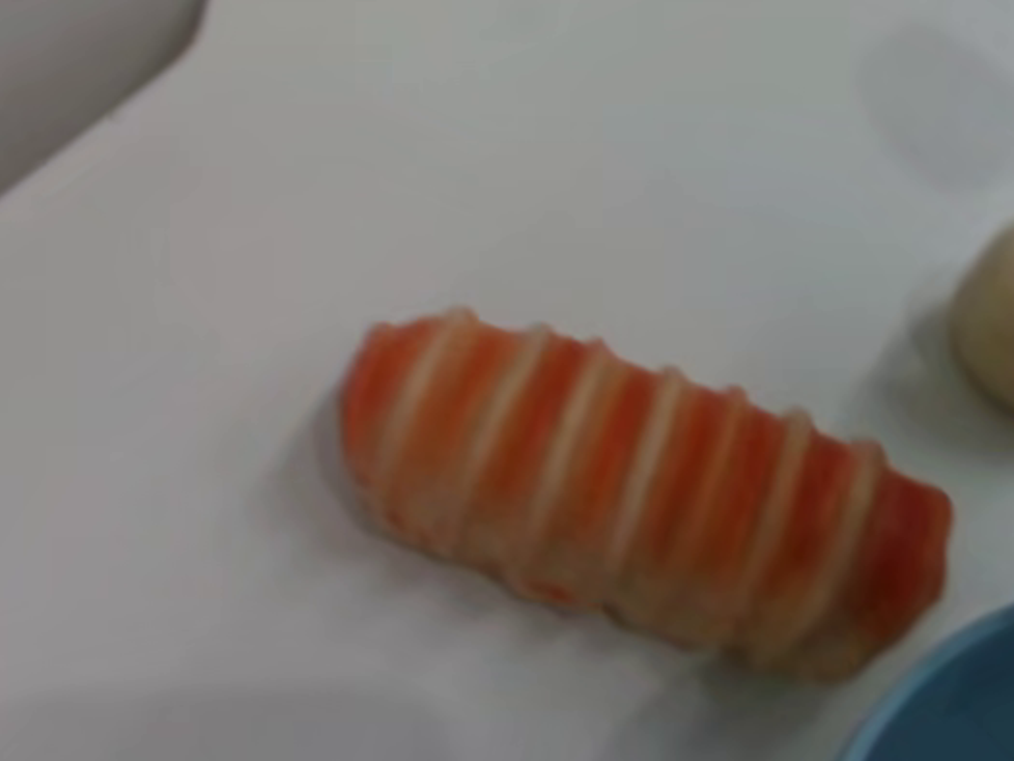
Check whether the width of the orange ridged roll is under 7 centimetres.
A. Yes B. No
A. Yes
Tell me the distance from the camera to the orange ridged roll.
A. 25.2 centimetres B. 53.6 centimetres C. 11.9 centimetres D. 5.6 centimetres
A. 25.2 centimetres
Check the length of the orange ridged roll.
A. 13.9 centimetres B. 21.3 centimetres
A. 13.9 centimetres
